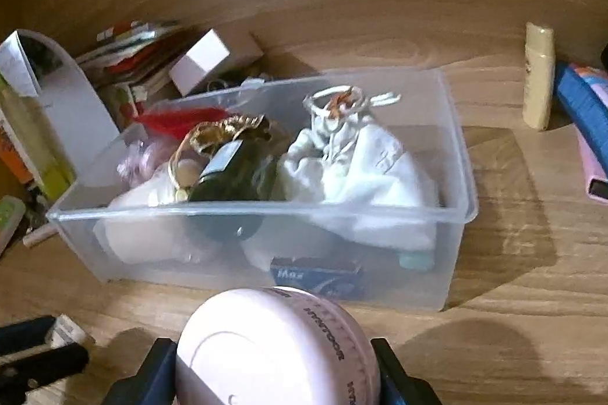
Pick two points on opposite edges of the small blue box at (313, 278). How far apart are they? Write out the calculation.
Physical size ≈ 5.0 cm
Endpoints: (270, 274), (363, 283)
Size in pixels = √((363 - 270)² + (283 - 274)²) = 93 px
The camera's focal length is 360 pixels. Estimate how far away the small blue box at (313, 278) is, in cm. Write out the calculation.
Depth = focal length × physical size / size in pixels = 360 × 5.0 / 93 = 19.4 cm
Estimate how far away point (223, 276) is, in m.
0.212
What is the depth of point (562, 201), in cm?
19.3
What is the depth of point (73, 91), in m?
0.291
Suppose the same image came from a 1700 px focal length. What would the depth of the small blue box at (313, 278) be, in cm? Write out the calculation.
Depth = focal length × physical size / size in pixels = 1700 × 5.0 / 93 = 91.4 cm
